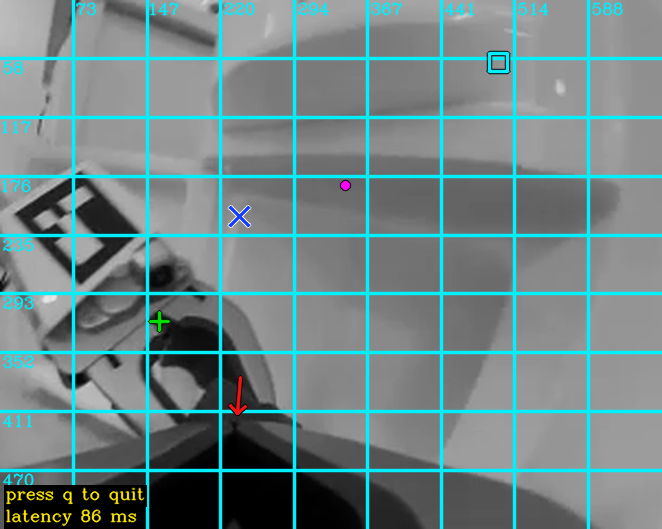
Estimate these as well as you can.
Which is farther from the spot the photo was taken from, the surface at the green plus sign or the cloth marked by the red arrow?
The surface at the green plus sign
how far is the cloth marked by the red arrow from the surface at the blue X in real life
18.8 cm
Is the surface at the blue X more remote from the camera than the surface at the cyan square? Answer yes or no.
Yes
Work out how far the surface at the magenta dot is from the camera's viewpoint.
21.0 cm
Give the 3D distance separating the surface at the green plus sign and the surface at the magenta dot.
14.4 cm
